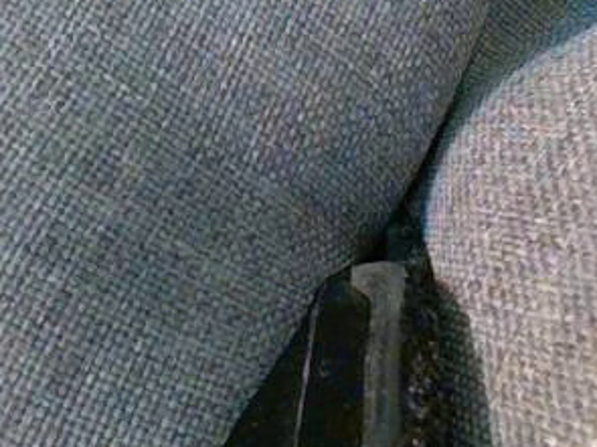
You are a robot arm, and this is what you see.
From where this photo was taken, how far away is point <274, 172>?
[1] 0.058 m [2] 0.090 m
[2]
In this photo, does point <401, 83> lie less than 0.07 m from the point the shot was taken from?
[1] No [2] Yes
[1]
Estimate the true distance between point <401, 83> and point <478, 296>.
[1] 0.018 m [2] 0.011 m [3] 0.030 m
[3]
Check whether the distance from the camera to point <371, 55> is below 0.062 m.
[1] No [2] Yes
[1]
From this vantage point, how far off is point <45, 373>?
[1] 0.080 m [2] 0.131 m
[1]
